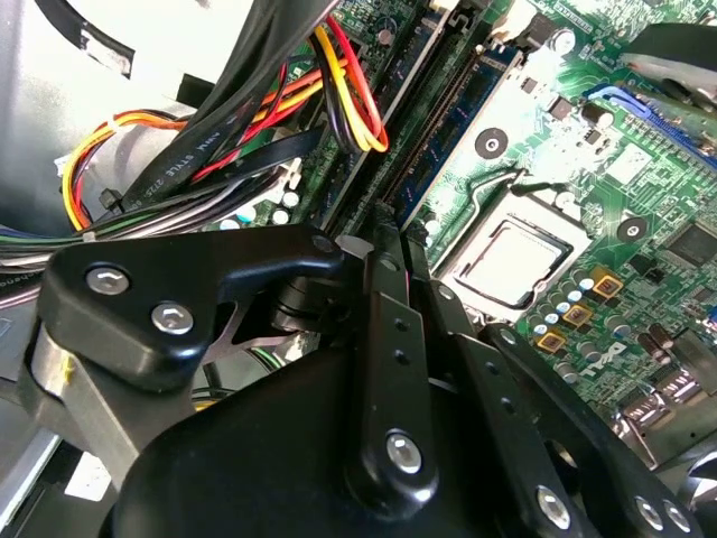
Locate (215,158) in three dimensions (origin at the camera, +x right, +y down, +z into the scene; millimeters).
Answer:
(-35, -27, 109)

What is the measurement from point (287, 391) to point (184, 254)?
0.113 feet

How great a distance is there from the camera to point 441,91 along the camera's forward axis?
0.147 metres

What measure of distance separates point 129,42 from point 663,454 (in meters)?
0.279

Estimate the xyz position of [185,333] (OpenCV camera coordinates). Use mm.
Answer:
(-27, 11, 70)

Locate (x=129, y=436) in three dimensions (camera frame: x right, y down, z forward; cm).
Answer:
(-3.2, 2.4, 6.2)

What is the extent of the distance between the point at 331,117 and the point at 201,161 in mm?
35

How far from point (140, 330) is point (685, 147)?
0.613ft

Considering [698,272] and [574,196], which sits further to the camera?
[698,272]

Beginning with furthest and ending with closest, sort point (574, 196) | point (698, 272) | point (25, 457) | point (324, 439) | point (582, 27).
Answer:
1. point (698, 272)
2. point (574, 196)
3. point (582, 27)
4. point (25, 457)
5. point (324, 439)

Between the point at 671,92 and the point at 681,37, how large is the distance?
0.021 m

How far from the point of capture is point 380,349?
84mm

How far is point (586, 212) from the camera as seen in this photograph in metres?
0.178

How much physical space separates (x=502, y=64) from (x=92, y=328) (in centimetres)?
12.9

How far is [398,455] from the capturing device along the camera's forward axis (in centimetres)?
6.3

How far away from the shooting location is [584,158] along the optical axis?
16.6 centimetres

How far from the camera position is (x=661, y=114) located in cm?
13.8

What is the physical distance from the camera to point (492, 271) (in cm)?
18.7

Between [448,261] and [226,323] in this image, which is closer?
[226,323]

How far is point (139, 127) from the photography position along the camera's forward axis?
17.5 centimetres

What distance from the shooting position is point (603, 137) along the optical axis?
6.38 inches

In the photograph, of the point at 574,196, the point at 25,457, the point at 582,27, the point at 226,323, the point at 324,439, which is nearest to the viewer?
the point at 324,439

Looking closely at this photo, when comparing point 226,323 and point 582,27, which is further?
point 582,27
